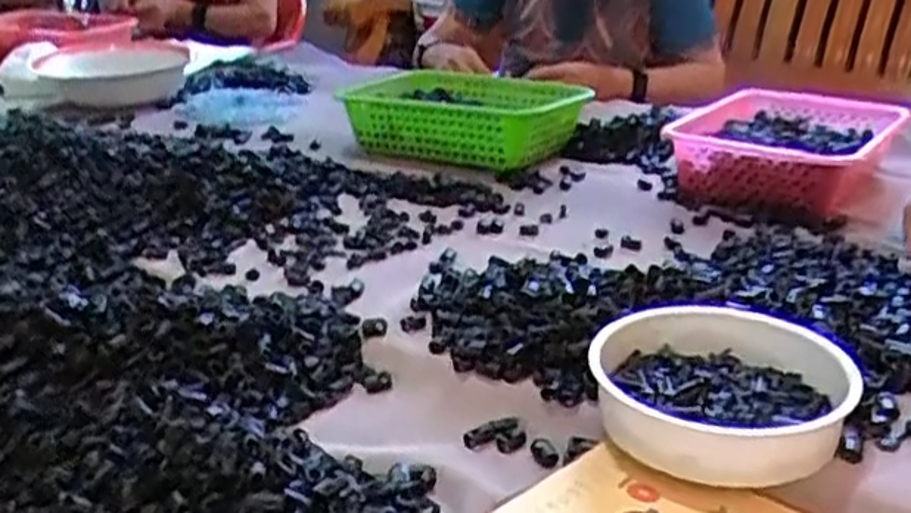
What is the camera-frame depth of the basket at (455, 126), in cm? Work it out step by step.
Edges: (339, 97), (577, 123)
True size across the line of sight: about 31.8 cm
Size in pixels = sqrt((577 - 339)^2 + (123 - 97)^2) = 239 px
Focal length: about 910 px
Depth = focal length * true size / size in pixels = 910 * 31.8 / 239 = 121.1 cm
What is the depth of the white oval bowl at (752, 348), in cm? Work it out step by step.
Edges: (587, 362), (861, 399)
True size across the line of sight: about 18.3 cm
Size in pixels = sqrt((861 - 587)^2 + (399 - 362)^2) = 276 px
Depth = focal length * true size / size in pixels = 910 * 18.3 / 276 = 60.3 cm
